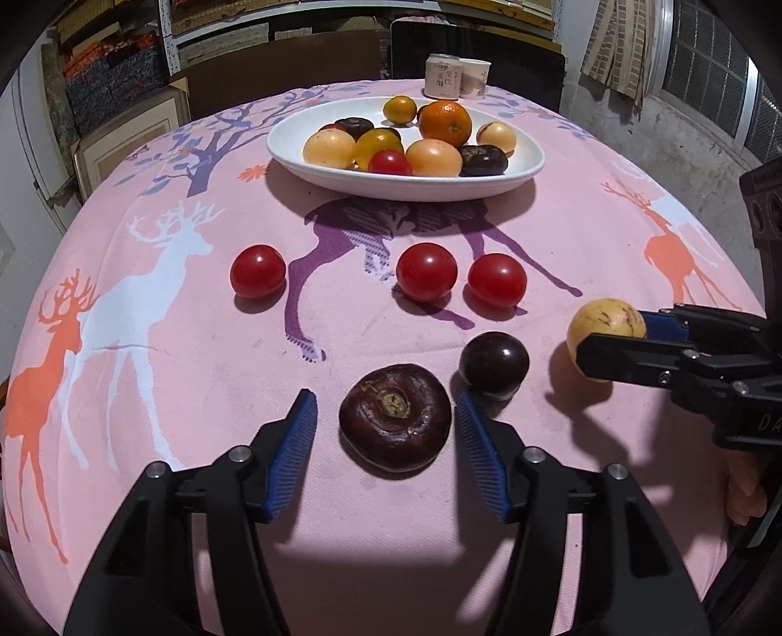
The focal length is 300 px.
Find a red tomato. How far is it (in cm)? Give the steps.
Position in the image: (427, 270)
Edges: (399, 285), (453, 258)
Span in the image = √((453 - 399)² + (285 - 258)²) = 60 px
Actual span ≈ 3.0 cm
Depth = focal length × actual span / span in the image = 300 × 3.0 / 60 = 15.0 cm
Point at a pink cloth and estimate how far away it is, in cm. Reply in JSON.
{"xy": [411, 557], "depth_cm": 8.8}
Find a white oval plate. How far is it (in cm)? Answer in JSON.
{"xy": [286, 140], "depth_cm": 23.2}
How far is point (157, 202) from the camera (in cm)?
22.5
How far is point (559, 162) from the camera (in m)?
0.284
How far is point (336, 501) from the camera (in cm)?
10.1
